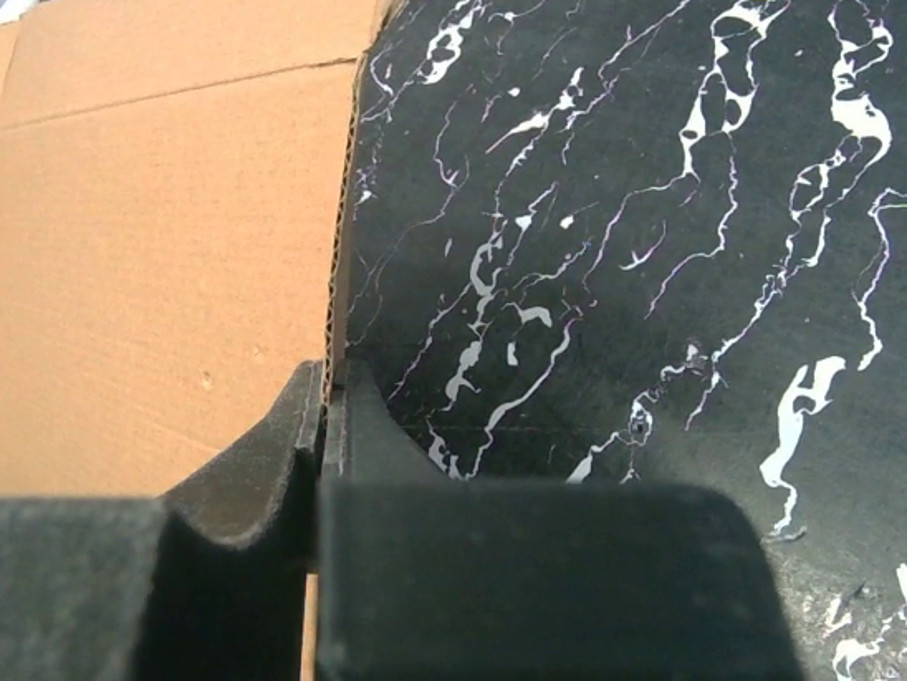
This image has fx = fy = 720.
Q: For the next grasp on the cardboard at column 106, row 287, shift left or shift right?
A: left
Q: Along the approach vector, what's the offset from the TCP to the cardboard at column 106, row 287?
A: about 3.0 inches
